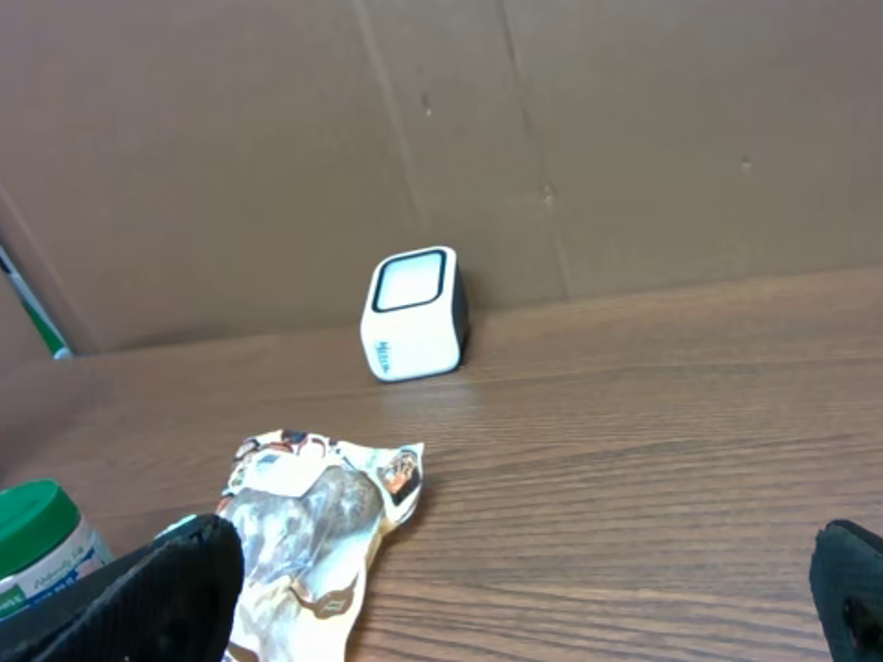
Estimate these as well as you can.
the green-lidded jar at (26, 548) offset from gripper (L/R): 282 mm to the left
Wrist image vertical direction from the gripper axis for the green-lidded jar at (26, 548): down
